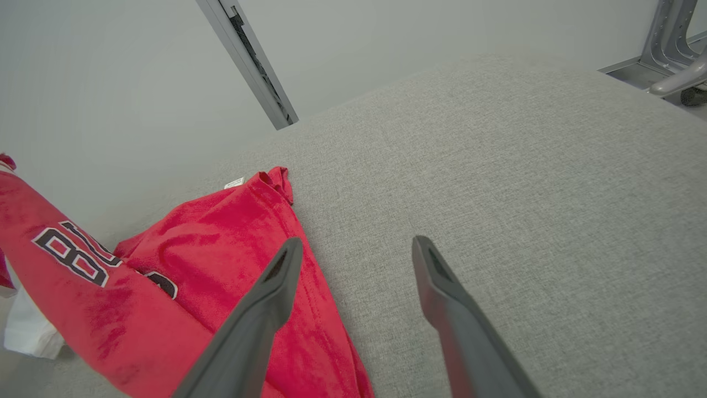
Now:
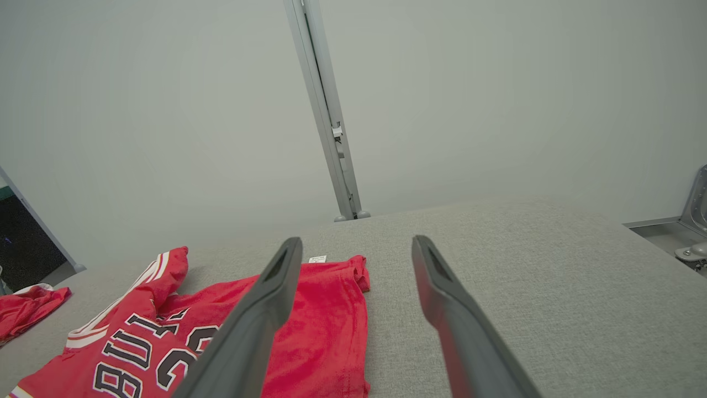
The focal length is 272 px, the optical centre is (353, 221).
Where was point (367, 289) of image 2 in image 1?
[290, 203]
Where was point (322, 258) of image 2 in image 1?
[239, 182]
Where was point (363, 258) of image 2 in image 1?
[283, 169]
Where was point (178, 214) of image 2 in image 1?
[91, 175]
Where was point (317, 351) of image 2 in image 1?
[234, 288]
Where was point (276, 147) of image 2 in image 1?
[169, 62]
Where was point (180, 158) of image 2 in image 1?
[59, 106]
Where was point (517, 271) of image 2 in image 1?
[460, 139]
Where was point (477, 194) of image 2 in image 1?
[424, 72]
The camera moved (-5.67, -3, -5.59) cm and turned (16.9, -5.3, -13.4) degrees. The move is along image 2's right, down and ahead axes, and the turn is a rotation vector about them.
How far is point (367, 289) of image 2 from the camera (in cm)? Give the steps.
In image 1: (290, 203)
Lens distortion: small
Corrected for the turn = (290, 203) rotated by (-16.9, 5.3, 13.4) degrees = (312, 272)
Parallax in x = 312 − 367 = -55 px
Pixels from centre = 312 − 353 = -41 px
Depth = (focal length × move right − pixels from centre × move ahead) ÷ parallax = (272 × (-5.67) − (-41) × (-5.59)) ÷ (-55) = (-1542.24 − 229.19) ÷ (-55) = -1771.43 ÷ (-55) = 32.2 cm
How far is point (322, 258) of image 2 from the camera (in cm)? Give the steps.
In image 1: (239, 182)
Lens distortion: small
Corrected for the turn = (239, 182) rotated by (-16.9, 5.3, 13.4) degrees = (271, 241)
Parallax in x = 271 − 322 = -51 px
Pixels from centre = 271 − 353 = -82 px
Depth = (focal length × move right − pixels from centre × move ahead) ÷ parallax = (272 × (-5.67) − (-82) × (-5.59)) ÷ (-51) = (-1542.24 − 458.38) ÷ (-51) = -2000.62 ÷ (-51) = 39.2 cm
